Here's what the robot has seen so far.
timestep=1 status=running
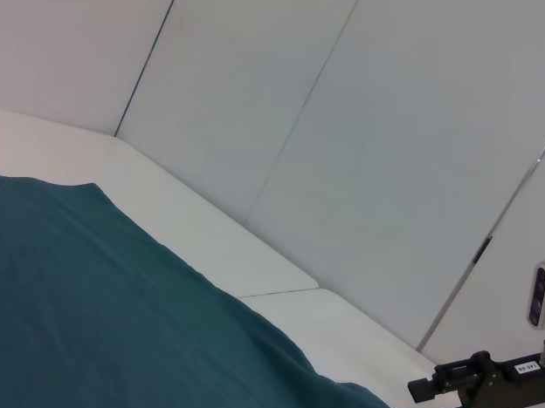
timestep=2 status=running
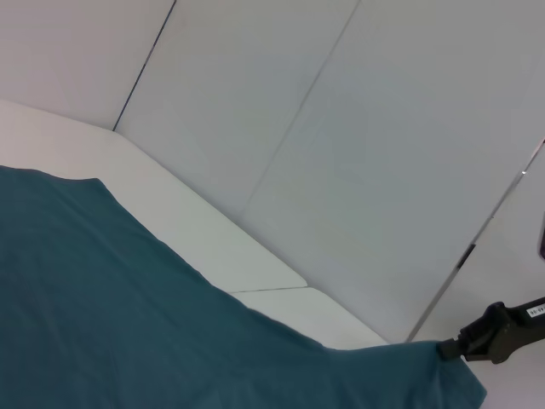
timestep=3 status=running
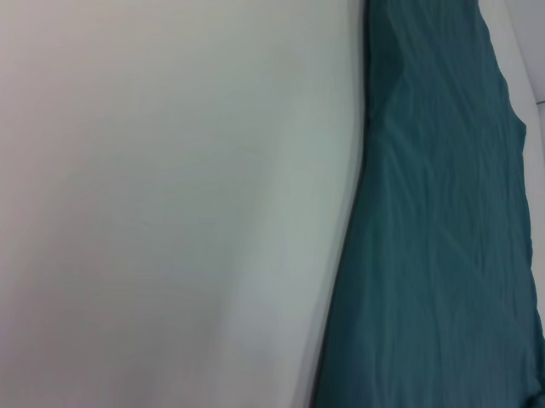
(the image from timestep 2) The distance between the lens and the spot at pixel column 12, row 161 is 685 mm.
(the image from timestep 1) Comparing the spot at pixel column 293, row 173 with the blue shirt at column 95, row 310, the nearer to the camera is the blue shirt at column 95, row 310.
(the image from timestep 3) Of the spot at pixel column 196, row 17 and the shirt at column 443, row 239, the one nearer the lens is the spot at pixel column 196, row 17.
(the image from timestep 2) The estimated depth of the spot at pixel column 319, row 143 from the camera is 903 mm.
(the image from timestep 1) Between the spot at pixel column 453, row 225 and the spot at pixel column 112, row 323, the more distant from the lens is the spot at pixel column 453, row 225.
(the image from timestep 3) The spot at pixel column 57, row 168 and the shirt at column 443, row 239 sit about 314 mm from each other.
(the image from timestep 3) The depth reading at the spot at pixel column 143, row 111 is 156 mm.
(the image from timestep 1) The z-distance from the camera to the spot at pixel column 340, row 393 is 512 mm.
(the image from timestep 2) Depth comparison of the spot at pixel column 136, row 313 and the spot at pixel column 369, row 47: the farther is the spot at pixel column 369, row 47.
